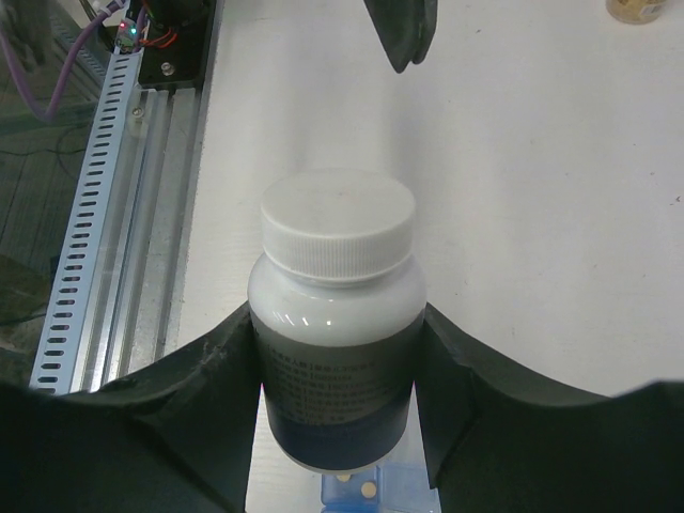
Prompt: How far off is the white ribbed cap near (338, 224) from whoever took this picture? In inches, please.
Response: 4 inches.

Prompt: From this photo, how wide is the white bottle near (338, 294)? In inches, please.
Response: 2 inches.

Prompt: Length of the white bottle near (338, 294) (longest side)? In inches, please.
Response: 4 inches.

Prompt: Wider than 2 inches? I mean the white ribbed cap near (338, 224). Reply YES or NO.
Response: NO.

